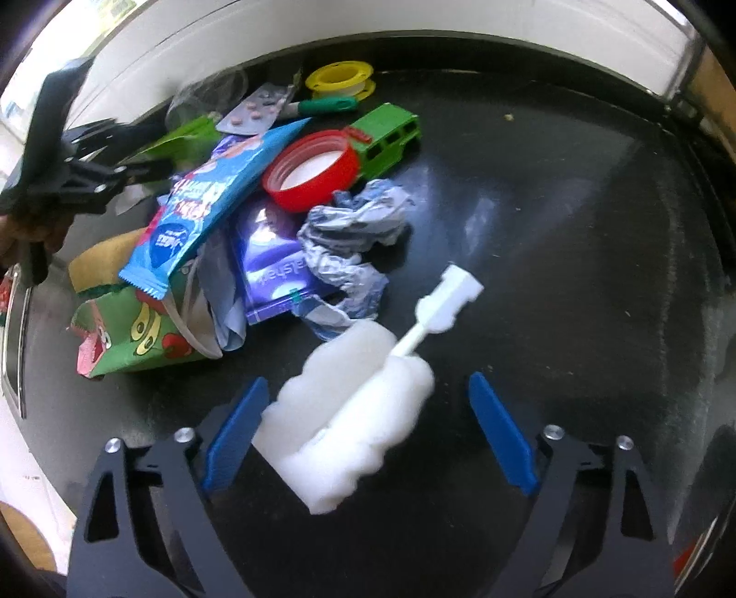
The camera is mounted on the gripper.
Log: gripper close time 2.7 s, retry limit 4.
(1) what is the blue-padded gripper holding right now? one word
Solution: Nothing
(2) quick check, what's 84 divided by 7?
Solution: 84 divided by 7 is 12.
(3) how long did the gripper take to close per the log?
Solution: The gripper took 2.7 s to close.
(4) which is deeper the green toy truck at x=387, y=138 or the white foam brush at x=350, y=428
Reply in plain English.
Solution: That would be the green toy truck.
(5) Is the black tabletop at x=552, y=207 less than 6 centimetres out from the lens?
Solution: no
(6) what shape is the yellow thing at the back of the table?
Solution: Round, like a ring
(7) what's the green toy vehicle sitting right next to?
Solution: The red round lid-like ring
